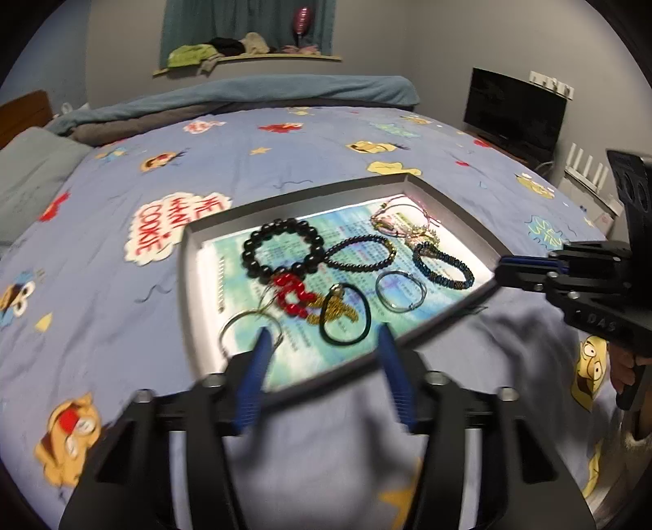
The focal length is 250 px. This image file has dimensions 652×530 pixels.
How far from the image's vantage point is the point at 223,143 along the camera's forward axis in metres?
0.51

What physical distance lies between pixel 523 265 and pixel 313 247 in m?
0.18

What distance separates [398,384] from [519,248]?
0.31 meters

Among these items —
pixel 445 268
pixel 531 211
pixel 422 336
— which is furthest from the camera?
pixel 531 211

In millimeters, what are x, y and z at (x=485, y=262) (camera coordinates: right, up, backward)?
(180, 7, -243)

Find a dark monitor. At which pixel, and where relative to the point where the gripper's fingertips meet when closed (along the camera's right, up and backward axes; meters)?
(514, 110), offset (1.124, 0.982, -0.818)

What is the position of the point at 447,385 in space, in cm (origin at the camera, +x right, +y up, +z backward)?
(4.0, -3.9, -7.0)

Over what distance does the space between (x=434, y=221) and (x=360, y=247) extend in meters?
0.12

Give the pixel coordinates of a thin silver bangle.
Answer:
[401,292]

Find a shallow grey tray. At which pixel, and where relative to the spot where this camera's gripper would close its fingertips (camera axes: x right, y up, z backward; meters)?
(196, 294), offset (-0.112, 0.013, -0.065)

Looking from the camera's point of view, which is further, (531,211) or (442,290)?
(531,211)

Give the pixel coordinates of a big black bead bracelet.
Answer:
(281, 249)

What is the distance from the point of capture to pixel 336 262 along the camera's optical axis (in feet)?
0.77

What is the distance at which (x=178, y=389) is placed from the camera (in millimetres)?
141

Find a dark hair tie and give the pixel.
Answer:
(344, 316)

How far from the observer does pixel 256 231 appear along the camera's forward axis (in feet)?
0.83

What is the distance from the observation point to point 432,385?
0.07 meters

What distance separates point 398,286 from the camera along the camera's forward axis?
0.22 meters

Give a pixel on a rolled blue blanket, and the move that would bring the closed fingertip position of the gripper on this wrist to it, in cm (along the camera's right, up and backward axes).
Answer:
(265, 94), offset (-25.4, 77.0, -71.7)

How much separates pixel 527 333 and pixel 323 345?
0.19m

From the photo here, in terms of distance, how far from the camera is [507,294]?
21.0cm

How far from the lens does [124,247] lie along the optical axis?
0.24m
